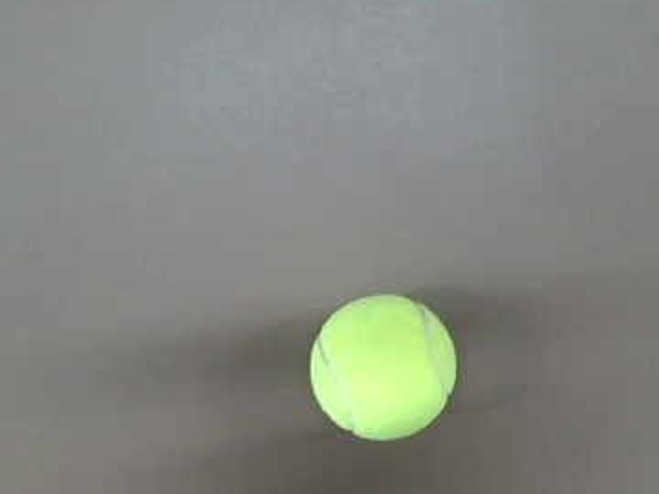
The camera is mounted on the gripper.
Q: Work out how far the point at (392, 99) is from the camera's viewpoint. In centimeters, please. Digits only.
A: 32.7
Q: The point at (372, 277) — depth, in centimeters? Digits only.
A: 33.5
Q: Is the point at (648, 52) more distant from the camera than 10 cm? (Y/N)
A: Y
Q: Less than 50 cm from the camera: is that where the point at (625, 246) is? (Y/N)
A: Y
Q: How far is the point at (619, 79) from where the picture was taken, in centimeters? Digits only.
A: 32.4
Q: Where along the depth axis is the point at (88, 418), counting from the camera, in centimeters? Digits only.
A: 34.4
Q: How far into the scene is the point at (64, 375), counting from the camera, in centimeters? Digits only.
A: 34.2
